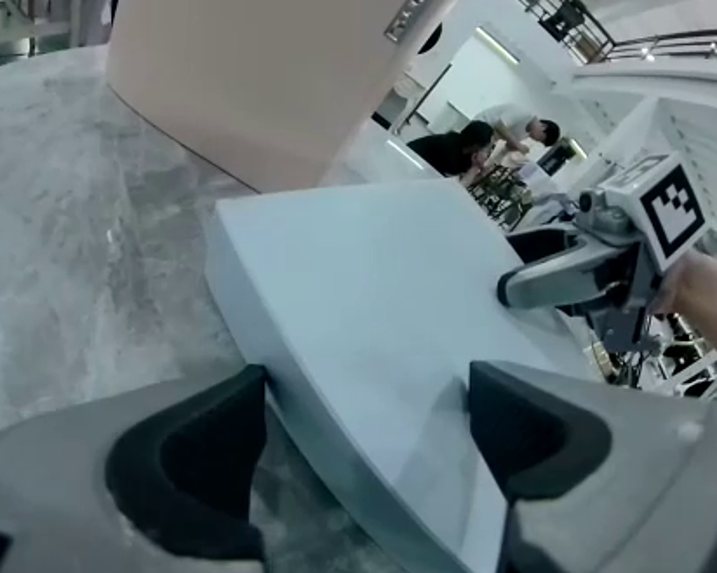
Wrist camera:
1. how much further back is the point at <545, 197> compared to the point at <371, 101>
Approx. 1318 mm.
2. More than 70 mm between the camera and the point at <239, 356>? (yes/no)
Yes.
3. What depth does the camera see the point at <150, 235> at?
Approx. 127 mm.
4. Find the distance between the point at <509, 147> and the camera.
Approx. 1941 mm.
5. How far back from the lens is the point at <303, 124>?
Approx. 146 mm.
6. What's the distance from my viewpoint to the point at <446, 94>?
Approx. 4202 mm.
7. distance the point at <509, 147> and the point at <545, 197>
Approx. 837 mm.
